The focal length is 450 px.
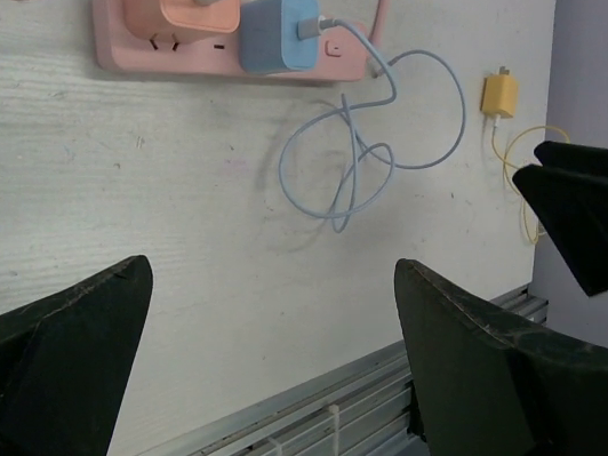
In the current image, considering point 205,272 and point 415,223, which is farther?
point 415,223

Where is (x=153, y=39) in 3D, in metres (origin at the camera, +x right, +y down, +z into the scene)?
(-0.080, -0.100, 0.232)

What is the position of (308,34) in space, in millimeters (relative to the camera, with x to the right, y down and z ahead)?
(2, -105, 242)

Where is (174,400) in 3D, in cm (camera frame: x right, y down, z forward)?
(-8.9, 11.8, 30.5)

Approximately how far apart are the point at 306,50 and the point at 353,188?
0.164 m

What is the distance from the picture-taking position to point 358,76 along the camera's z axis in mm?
350

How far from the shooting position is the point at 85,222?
249mm

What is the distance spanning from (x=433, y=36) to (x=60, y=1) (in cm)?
35.9

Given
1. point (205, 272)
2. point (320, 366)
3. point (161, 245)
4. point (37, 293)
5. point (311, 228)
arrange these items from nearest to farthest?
1. point (37, 293)
2. point (161, 245)
3. point (205, 272)
4. point (311, 228)
5. point (320, 366)

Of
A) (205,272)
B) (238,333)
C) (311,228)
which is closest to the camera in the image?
(205,272)

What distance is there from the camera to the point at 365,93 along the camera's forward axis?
0.398 metres

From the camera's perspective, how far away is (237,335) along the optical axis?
33.5cm

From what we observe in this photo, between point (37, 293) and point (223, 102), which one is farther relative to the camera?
point (223, 102)

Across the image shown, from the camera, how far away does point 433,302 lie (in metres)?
0.112

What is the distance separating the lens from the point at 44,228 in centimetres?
23.4

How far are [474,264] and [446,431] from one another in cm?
51.9

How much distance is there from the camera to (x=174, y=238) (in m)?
0.289

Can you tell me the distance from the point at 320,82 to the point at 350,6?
74 millimetres

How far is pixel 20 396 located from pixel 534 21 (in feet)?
2.392

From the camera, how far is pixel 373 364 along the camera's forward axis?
0.465m

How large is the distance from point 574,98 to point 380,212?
0.472 m

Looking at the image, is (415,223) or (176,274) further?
(415,223)

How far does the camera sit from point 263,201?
0.336 metres
